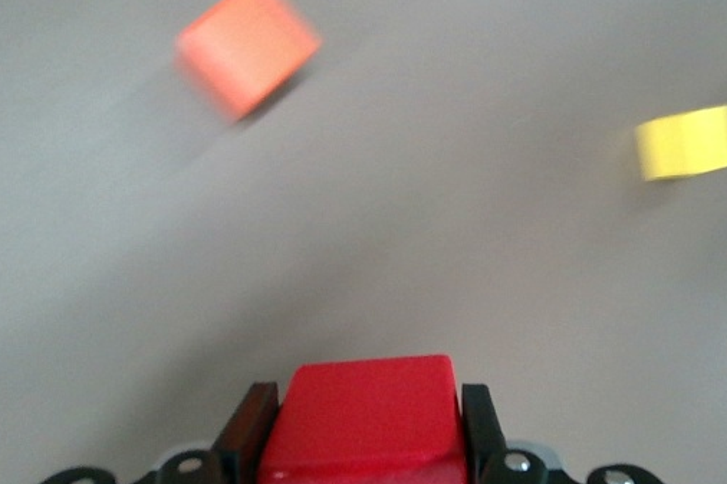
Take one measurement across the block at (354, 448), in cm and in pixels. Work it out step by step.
Actual size: about 4.8 cm
Edge pixels: (266, 448), (464, 448)
Size in the image = 464 - 266 = 198 px
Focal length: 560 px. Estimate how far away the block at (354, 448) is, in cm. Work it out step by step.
Distance = focal length * actual size / size in the image = 560 * 4.8 / 198 = 13.6 cm
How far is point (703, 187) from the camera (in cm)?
51.5
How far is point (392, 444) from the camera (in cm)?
13.2
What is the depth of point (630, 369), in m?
0.468
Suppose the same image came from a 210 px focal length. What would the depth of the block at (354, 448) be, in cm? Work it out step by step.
Distance = focal length * actual size / size in the image = 210 * 4.8 / 198 = 5.1 cm
